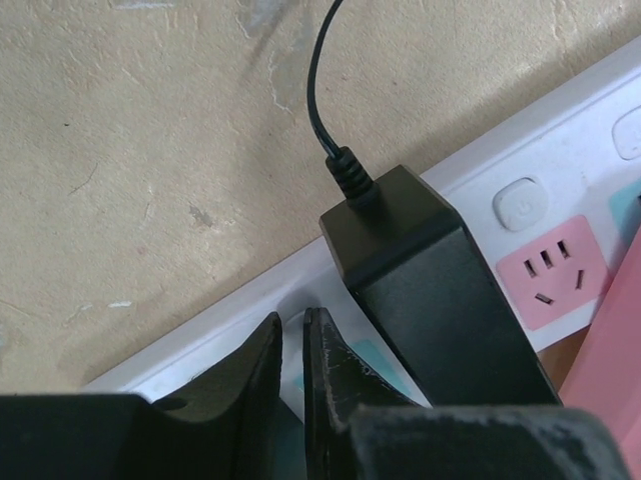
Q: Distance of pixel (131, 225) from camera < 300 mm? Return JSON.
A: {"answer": true}
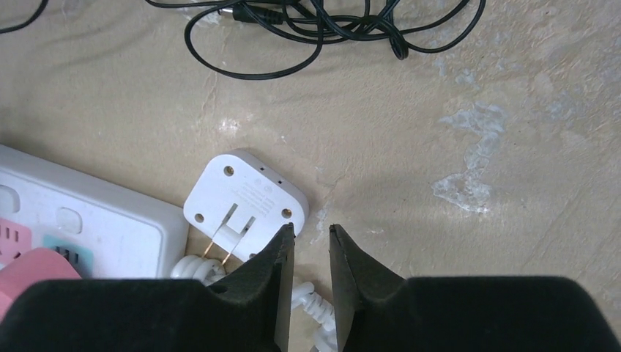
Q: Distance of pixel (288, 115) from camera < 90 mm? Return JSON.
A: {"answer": false}
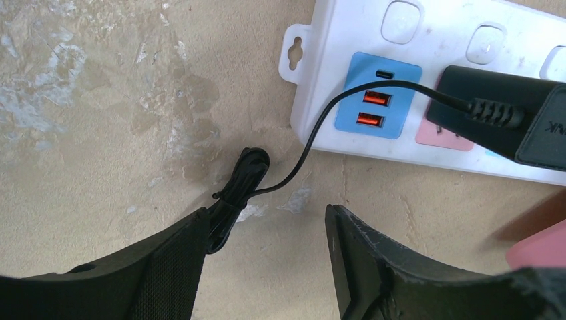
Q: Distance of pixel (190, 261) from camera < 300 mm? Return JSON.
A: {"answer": true}
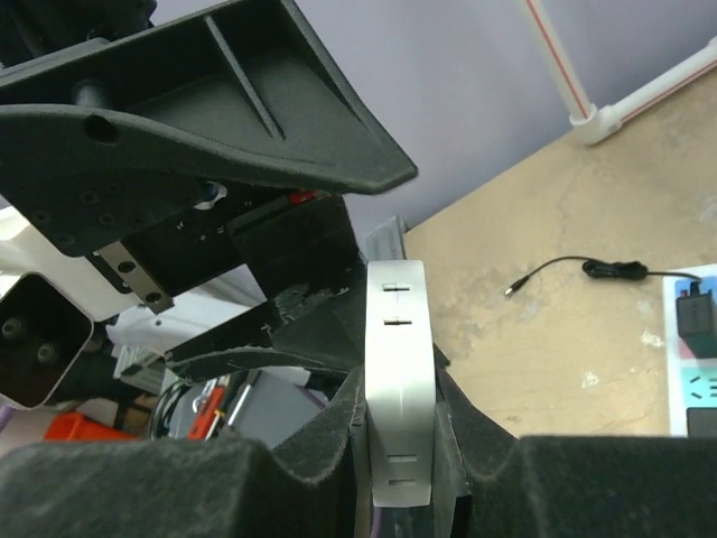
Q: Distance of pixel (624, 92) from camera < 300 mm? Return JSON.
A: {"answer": false}
